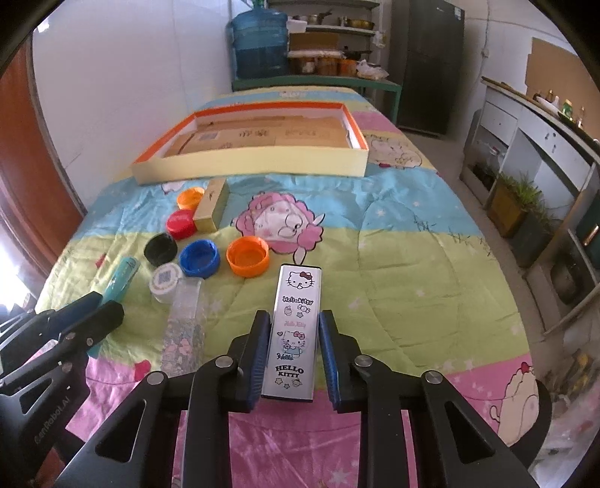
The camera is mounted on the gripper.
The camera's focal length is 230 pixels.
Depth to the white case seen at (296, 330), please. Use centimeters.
The white case seen at (296, 330) sits about 11.7 cm away.
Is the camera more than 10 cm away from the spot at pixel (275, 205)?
yes
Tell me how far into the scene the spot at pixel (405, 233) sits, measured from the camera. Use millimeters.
185 mm or so.
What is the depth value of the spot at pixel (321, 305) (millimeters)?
Roughly 145 mm from the viewpoint.
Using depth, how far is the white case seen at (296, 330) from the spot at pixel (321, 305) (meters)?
I'd say 0.033 m.
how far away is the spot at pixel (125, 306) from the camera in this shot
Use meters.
0.144 m, roughly.
